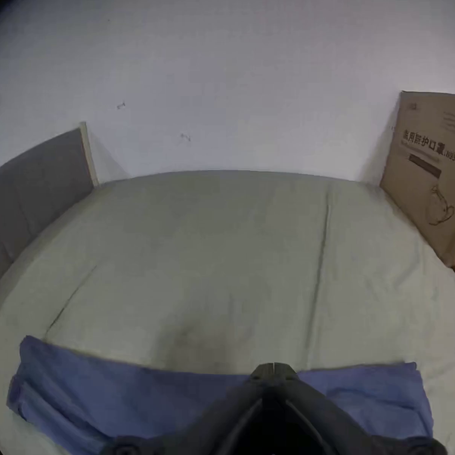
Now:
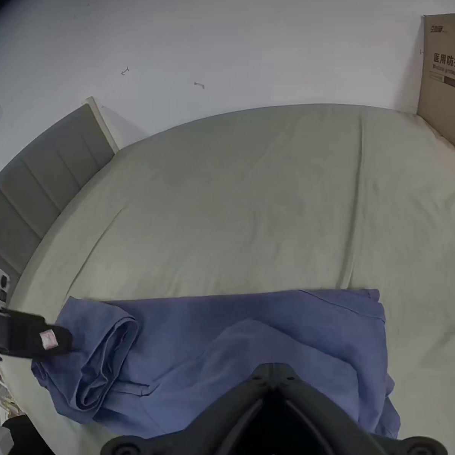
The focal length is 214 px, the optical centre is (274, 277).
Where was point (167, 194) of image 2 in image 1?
[147, 253]
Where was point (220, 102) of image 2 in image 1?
[202, 158]
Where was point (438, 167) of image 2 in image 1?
[392, 247]
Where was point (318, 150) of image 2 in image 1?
[287, 229]
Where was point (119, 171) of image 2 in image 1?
[99, 210]
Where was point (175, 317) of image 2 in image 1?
[161, 381]
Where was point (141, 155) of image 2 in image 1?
[122, 199]
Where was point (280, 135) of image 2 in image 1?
[255, 207]
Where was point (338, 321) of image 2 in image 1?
hidden
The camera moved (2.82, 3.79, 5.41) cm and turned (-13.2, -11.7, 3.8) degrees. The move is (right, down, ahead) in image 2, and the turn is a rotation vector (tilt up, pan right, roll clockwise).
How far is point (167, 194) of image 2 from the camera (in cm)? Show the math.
Match in image 1: (147, 253)
Lens distortion: too large to triangulate
Depth ≈ 39.8 cm
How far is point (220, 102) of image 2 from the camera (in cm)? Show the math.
Match in image 1: (202, 158)
Lens distortion: too large to triangulate
Depth ≈ 70.0 cm
